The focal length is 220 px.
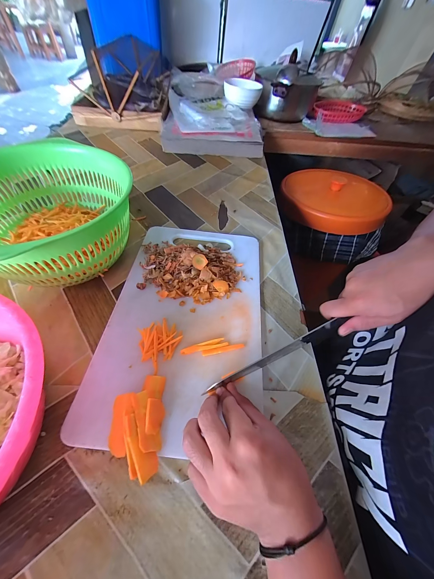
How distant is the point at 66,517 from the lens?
0.184 metres

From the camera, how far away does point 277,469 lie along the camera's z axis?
165mm

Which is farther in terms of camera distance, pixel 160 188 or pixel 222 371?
pixel 160 188

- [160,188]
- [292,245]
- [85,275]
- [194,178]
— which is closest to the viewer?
[85,275]

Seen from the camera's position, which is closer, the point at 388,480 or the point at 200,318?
the point at 388,480

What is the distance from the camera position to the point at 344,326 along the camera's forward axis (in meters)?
0.251

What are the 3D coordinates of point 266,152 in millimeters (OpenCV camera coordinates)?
(184, -509, 811)

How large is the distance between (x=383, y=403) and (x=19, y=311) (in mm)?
334

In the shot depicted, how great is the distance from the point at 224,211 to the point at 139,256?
0.207m

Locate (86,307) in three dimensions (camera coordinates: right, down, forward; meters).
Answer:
(-0.181, 0.025, 0.303)

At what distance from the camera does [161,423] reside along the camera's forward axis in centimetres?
21.9

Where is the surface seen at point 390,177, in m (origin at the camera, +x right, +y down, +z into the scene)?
(0.873, -0.562, 1.101)

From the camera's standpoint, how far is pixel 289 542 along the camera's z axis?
0.502 ft

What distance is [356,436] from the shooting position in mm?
199

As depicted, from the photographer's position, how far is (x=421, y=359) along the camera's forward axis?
7.32 inches

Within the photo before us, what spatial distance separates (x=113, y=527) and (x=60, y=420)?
106mm

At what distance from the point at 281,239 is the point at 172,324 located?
0.862 feet

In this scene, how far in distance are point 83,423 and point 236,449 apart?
158mm

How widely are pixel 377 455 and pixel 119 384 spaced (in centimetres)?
24.6

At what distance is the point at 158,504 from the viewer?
0.628ft

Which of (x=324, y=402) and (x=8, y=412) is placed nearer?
(x=8, y=412)

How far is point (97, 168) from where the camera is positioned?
13.14 inches

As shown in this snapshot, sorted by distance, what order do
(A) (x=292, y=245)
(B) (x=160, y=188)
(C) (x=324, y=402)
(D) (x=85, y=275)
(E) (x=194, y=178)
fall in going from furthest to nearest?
(A) (x=292, y=245) > (E) (x=194, y=178) > (B) (x=160, y=188) > (D) (x=85, y=275) > (C) (x=324, y=402)
